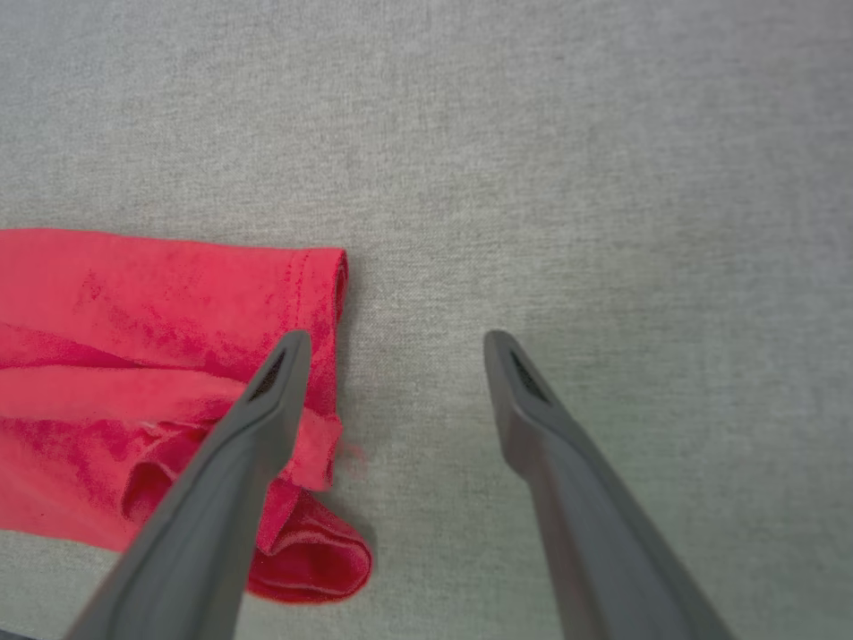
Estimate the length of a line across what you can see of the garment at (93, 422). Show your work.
Real span ≈ 12.5 cm
Endpoints: (85, 542), (106, 234)
Span in the image = √((106 − 85)² + (542 − 234)²) = 309 px
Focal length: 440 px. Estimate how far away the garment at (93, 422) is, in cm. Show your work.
Depth = focal length × real span / span in the image = 440 × 12.5 / 309 = 17.8 cm
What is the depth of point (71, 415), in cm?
16.8
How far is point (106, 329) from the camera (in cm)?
16.7
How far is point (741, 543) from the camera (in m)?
0.124
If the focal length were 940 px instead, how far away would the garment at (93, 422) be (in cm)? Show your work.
Depth = focal length × real span / span in the image = 940 × 12.5 / 309 = 38.0 cm
